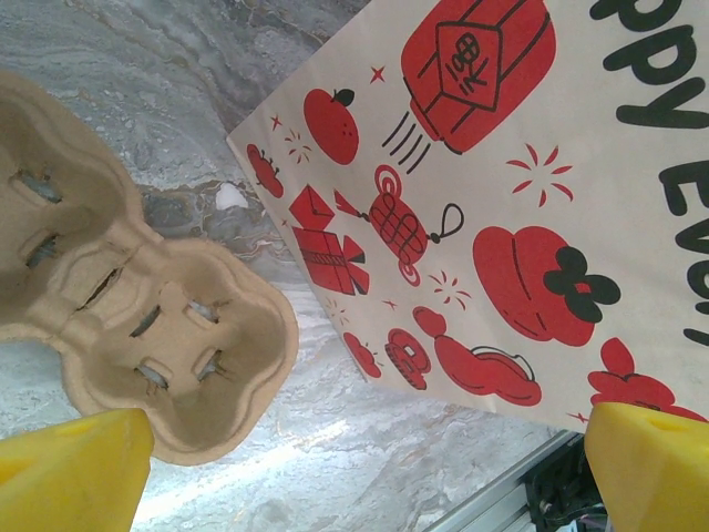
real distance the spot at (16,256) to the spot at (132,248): 60 mm
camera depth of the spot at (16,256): 217 mm
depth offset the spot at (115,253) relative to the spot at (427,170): 28 mm
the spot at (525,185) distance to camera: 150 mm
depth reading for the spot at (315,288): 312 mm
